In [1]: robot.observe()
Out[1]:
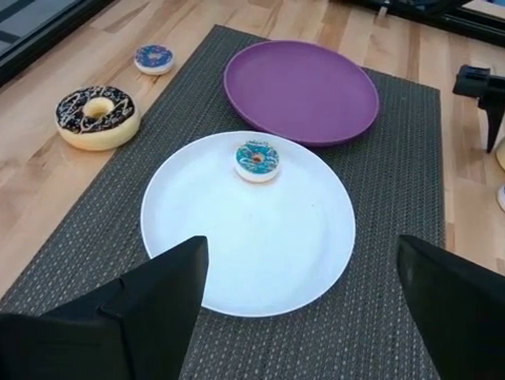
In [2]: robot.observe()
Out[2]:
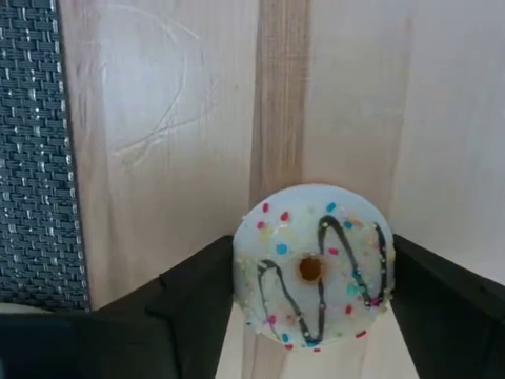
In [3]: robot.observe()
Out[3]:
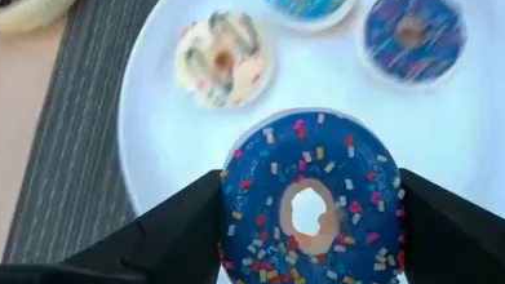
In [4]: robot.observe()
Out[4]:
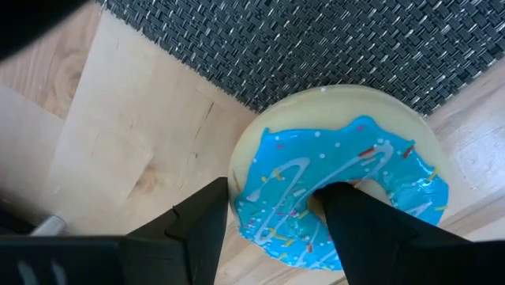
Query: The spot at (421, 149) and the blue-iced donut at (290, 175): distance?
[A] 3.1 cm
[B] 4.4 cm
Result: [B]
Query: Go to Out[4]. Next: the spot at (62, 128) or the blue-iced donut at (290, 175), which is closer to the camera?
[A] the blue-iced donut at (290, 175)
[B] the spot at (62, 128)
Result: [A]
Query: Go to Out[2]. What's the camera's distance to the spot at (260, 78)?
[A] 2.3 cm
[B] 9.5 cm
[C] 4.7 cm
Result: [B]
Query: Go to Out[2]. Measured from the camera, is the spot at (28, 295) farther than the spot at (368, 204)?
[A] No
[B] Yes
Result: [B]
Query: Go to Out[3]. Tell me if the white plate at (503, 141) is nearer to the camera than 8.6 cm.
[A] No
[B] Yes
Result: [A]
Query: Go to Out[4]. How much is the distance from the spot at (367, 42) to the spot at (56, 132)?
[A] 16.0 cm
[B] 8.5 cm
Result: [A]
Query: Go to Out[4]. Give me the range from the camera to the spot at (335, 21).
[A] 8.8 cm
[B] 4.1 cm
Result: [A]
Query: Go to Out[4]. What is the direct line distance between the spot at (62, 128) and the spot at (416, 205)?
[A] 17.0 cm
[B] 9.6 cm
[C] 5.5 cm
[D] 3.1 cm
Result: [A]
